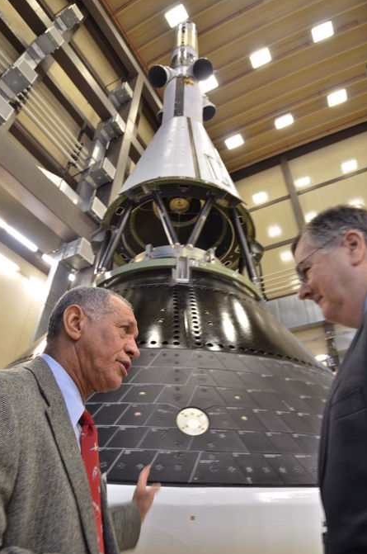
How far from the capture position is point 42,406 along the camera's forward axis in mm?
801

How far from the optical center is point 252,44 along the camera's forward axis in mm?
9430

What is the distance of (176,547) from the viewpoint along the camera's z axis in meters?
1.14

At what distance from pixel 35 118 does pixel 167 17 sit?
5253mm

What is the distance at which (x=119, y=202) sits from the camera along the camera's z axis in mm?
3823

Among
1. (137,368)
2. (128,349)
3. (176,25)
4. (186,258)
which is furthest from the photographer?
(176,25)

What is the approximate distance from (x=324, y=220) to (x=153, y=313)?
147 cm

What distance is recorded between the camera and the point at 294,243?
4.94 ft

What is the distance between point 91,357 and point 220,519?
0.75 metres

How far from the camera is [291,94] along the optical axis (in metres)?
10.2

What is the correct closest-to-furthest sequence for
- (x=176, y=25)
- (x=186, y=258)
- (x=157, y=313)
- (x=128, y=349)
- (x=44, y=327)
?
(x=128, y=349), (x=157, y=313), (x=186, y=258), (x=44, y=327), (x=176, y=25)

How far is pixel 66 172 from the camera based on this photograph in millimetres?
7307

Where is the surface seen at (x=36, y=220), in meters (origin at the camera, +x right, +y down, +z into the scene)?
(-2.72, -1.05, 6.23)

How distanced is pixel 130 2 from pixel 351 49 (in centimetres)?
598

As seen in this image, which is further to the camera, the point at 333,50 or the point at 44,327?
the point at 333,50

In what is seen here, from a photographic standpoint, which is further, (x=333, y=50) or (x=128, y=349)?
(x=333, y=50)

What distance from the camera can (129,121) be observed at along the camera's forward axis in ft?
26.7

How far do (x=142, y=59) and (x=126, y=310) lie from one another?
10784 millimetres

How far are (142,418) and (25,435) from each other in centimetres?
97

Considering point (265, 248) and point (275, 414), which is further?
point (265, 248)

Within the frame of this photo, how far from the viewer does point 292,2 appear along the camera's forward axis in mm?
8866

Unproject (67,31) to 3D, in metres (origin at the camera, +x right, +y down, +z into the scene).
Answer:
(-2.47, -5.18, 7.29)

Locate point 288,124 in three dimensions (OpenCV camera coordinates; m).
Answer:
(3.20, -4.66, 10.63)
